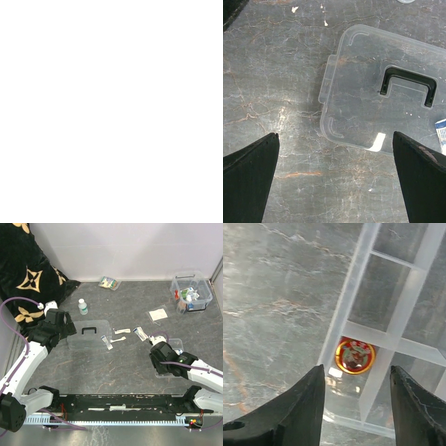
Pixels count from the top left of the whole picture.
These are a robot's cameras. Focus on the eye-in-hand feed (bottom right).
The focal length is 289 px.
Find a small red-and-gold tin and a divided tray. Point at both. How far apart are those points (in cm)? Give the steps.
Small red-and-gold tin: pixel (355, 355), depth ≈ 18.1 cm
Divided tray: pixel (359, 264), depth ≈ 16.8 cm
Gap in the image plane ≈ 5.4 cm
Depth gap = 18.1 − 16.8 = 1.3 cm
Straight-line distance = √(gap in the image plane² + depth gap²) = √(5.4² + 1.3²) = 5.6 cm
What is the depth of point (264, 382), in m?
0.192
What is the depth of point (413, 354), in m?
0.187
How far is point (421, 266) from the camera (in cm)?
17.0
